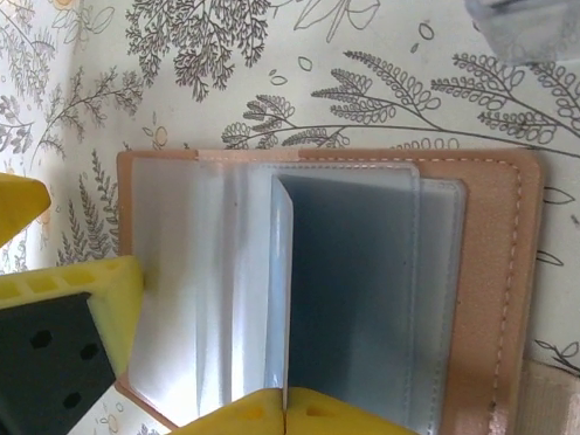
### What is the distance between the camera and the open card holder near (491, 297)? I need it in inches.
Depth: 3.7 in.

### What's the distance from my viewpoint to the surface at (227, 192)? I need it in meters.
Close to 0.146 m.

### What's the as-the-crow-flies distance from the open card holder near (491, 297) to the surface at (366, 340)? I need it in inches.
Just about 1.3 in.

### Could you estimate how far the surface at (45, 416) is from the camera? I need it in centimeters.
I'd say 13.4 cm.

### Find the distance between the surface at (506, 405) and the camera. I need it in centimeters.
9.4 cm.

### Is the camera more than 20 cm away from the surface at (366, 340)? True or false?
False

